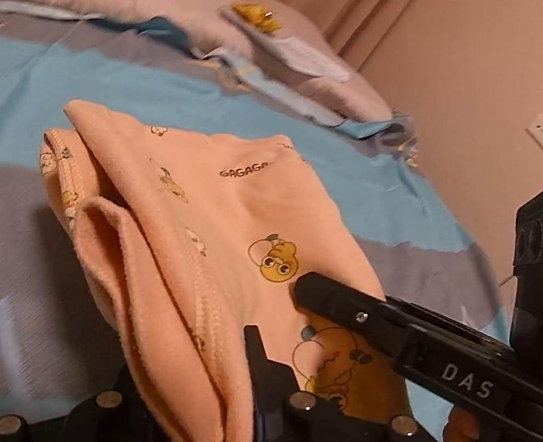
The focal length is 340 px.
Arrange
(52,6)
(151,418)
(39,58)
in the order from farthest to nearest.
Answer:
(52,6) > (39,58) > (151,418)

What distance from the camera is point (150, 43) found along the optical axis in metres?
0.452

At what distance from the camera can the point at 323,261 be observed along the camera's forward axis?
17.1cm

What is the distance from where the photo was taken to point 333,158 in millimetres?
541

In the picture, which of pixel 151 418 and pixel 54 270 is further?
pixel 54 270

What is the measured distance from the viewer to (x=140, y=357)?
77mm

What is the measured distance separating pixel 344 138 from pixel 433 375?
0.596 meters

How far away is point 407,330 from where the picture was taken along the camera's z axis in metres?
0.113

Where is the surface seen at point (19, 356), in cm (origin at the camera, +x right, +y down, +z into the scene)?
(-12.2, 6.6, 12.2)

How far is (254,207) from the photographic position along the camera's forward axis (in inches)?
7.23

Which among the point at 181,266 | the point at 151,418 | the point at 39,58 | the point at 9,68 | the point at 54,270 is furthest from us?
the point at 39,58

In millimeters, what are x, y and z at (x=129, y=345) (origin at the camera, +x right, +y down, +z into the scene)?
(-36, 33, 78)

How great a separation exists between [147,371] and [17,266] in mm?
139

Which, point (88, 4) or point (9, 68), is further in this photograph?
point (88, 4)

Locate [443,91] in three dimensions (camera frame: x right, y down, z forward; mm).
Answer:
(777, -574, 1275)

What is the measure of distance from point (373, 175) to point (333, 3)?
1171 millimetres

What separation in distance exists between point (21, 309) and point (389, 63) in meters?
1.777

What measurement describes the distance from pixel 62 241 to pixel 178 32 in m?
0.447

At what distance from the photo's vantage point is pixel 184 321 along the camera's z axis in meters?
0.087

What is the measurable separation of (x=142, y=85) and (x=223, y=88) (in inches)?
5.63

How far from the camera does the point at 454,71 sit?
1230 mm

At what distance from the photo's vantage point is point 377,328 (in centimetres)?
12.8
